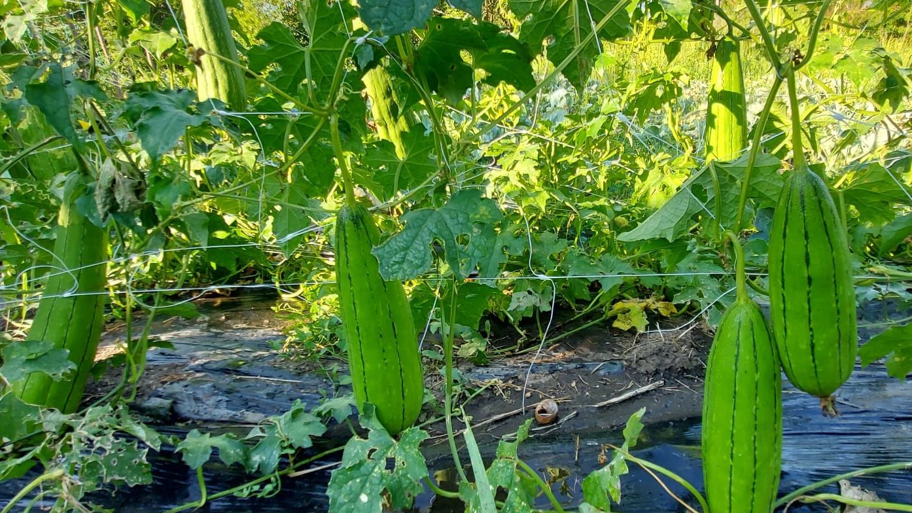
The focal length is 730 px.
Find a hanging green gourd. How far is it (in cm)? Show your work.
Location: (810, 279)
Edge pixels: (791, 74), (825, 409)
Size in pixels = √((825 - 791)² + (409 - 74)²) = 337 px
Real size ≈ 33.0 cm
Distance from the camera = focal length · real size / size in pixels = 730 · 33.0 / 337 = 71.5 cm
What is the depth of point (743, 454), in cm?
75.3
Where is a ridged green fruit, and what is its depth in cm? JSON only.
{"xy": [742, 423], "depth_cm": 74.5}
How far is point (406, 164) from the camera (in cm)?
111.1
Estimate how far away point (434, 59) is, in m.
0.934
